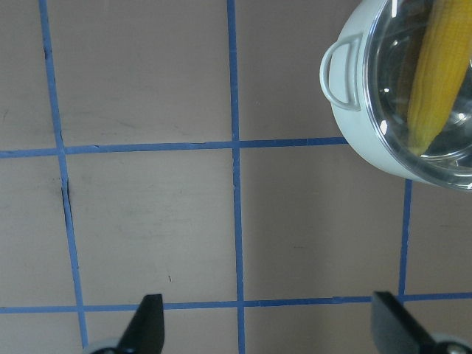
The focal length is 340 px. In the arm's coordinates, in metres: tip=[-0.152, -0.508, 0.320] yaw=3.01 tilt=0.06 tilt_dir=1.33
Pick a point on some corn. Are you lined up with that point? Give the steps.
Corn: pixel (446, 46)
Going straight down, the gripper lands at: (248, 180)
Offset right in the picture ≈ 0.207 m
Offset up in the picture ≈ 0.160 m
Picture right, in the arm's axes = (cos(yaw), sin(yaw)) = (cos(3.01), sin(3.01)) = (-0.991, 0.131)
Picture up, in the arm's axes = (-sin(yaw), cos(yaw)) = (-0.131, -0.991)
Move = offset right · picture right + offset up · picture up = 0.207 · (-0.991, 0.131) + 0.160 · (-0.131, -0.991) = (-0.226, -0.131) m
Goal = tip + move = (-0.152, -0.508) + (-0.226, -0.131) = (-0.378, -0.639) m
Distance to move = √((-0.226)² + (-0.131)²) = 0.261 m
Lined up (within 0.02 m)? 0.261 ≥ 0.02, so no
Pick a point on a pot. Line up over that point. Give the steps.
Pot: pixel (367, 68)
Going straight down, the gripper lands at: (248, 180)
Offset right in the picture ≈ 0.110 m
Offset up in the picture ≈ 0.132 m
Picture right, in the arm's axes = (cos(yaw), sin(yaw)) = (cos(3.01), sin(3.01)) = (-0.991, 0.131)
Picture up, in the arm's axes = (-sin(yaw), cos(yaw)) = (-0.131, -0.991)
Move = offset right · picture right + offset up · picture up = 0.110 · (-0.991, 0.131) + 0.132 · (-0.131, -0.991) = (-0.126, -0.116) m
Goal = tip + move = (-0.152, -0.508) + (-0.126, -0.116) = (-0.278, -0.624) m
Distance to move = √((-0.126)² + (-0.116)²) = 0.171 m
Lined up already (within 0.02 m)? 0.171 ≥ 0.02, so no
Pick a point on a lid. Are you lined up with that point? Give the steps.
Lid: pixel (417, 75)
Going straight down, the gripper lands at: (248, 180)
Offset right in the picture ≈ 0.188 m
Offset up in the picture ≈ 0.132 m
Picture right, in the arm's axes = (cos(yaw), sin(yaw)) = (cos(3.01), sin(3.01)) = (-0.991, 0.131)
Picture up, in the arm's axes = (-sin(yaw), cos(yaw)) = (-0.131, -0.991)
Move = offset right · picture right + offset up · picture up = 0.188 · (-0.991, 0.131) + 0.132 · (-0.131, -0.991) = (-0.204, -0.106) m
Goal = tip + move = (-0.152, -0.508) + (-0.204, -0.106) = (-0.356, -0.614) m
Distance to move = √((-0.204)² + (-0.106)²) = 0.230 m
Lined up (within 0.02 m)? 0.230 ≥ 0.02, so no
